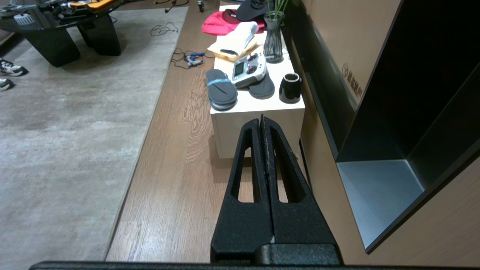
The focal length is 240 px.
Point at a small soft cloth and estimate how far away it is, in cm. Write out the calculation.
Pixel: (222, 91)
Opposite edges: (207, 91), (234, 87)
Span in pixels = √((234 - 207)² + (91 - 87)²) = 27 px
Real span ≈ 11.3 cm
Depth = focal length · real span / span in pixels = 240 · 11.3 / 27 = 100.4 cm
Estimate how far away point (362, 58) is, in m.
0.647
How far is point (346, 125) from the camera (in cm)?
74.7
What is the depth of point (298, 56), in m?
1.244
